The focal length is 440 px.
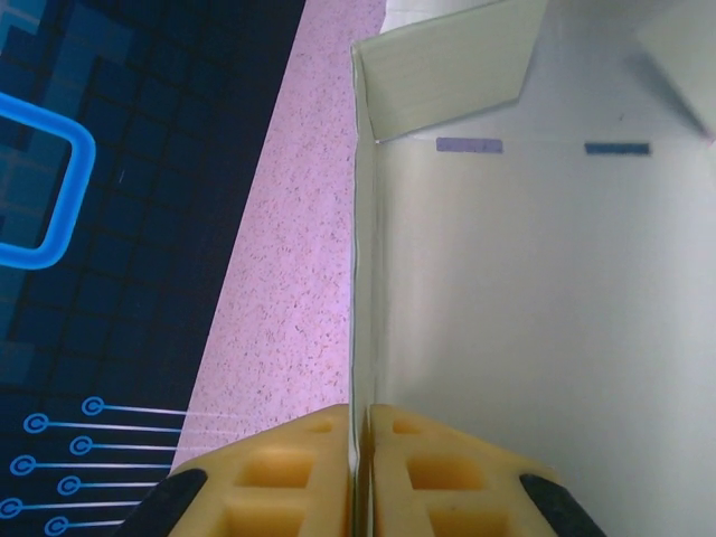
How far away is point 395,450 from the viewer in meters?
0.07

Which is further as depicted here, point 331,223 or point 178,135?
point 178,135

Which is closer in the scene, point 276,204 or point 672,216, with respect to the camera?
point 672,216

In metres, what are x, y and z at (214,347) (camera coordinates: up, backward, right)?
(-0.078, -0.426, -0.141)

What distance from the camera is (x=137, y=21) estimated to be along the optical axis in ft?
1.27

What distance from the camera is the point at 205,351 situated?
1.454ft

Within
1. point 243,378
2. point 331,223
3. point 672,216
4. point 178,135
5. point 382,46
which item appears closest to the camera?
point 382,46

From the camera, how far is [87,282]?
38.7 cm

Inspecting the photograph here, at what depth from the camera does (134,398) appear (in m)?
0.41

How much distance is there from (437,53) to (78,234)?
1.204 feet

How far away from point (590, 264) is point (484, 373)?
54 millimetres

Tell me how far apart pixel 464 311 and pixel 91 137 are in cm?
37.5

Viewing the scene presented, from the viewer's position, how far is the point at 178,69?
16.13 inches

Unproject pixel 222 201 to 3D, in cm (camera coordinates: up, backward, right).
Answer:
(6.7, -44.3, -13.8)

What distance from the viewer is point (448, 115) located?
6.60 inches

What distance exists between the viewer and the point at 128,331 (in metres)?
0.41

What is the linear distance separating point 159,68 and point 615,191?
402 mm

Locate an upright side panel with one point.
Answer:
(364, 269)
